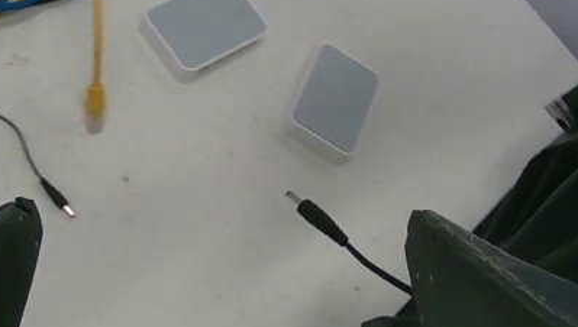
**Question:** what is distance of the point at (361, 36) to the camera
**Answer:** Relative to the camera, the point at (361, 36) sits at a depth of 652mm.

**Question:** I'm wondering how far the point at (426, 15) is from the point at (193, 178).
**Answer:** distance from the point at (193, 178) to the point at (426, 15) is roughly 355mm

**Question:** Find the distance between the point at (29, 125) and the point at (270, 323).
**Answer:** The vector from the point at (29, 125) to the point at (270, 323) has a length of 239mm.

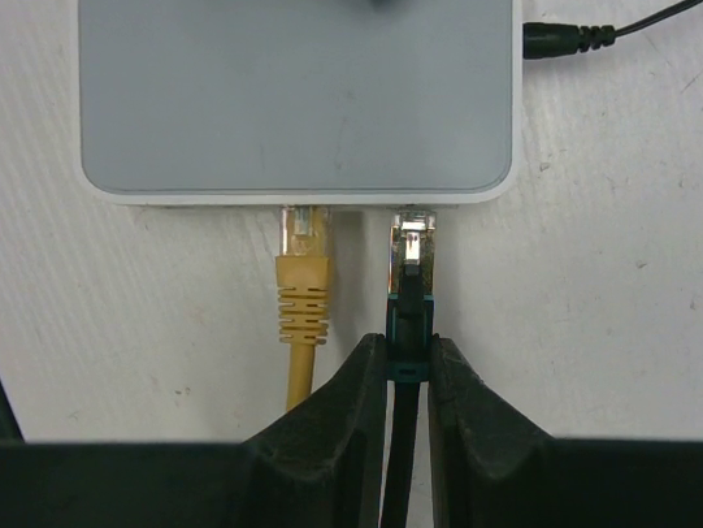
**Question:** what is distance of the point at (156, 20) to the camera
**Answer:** Relative to the camera, the point at (156, 20) sits at a depth of 133mm.

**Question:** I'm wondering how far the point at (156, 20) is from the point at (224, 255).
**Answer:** distance from the point at (224, 255) to the point at (156, 20) is roughly 63mm

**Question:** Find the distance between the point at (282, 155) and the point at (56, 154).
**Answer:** The vector from the point at (282, 155) to the point at (56, 154) has a length of 79mm.

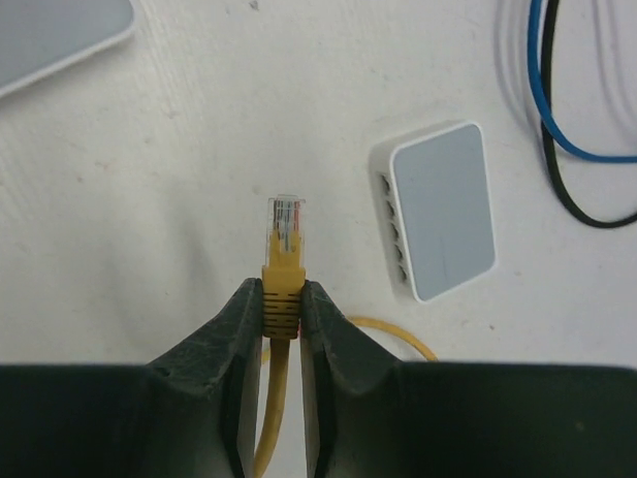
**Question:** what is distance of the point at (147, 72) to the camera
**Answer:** Relative to the camera, the point at (147, 72) sits at a depth of 208mm.

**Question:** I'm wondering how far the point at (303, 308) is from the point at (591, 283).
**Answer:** distance from the point at (591, 283) to the point at (303, 308) is roughly 359mm

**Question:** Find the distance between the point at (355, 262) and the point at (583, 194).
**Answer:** The vector from the point at (355, 262) to the point at (583, 194) has a length of 207mm.

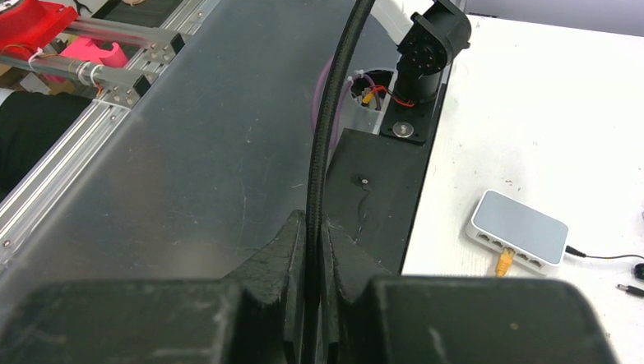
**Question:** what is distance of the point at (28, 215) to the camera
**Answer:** Relative to the camera, the point at (28, 215) sits at a depth of 524mm.

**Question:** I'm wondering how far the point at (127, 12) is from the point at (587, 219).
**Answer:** distance from the point at (587, 219) to the point at (127, 12) is roughly 2673mm

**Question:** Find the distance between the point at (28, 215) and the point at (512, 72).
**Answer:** The vector from the point at (28, 215) to the point at (512, 72) has a length of 794mm.

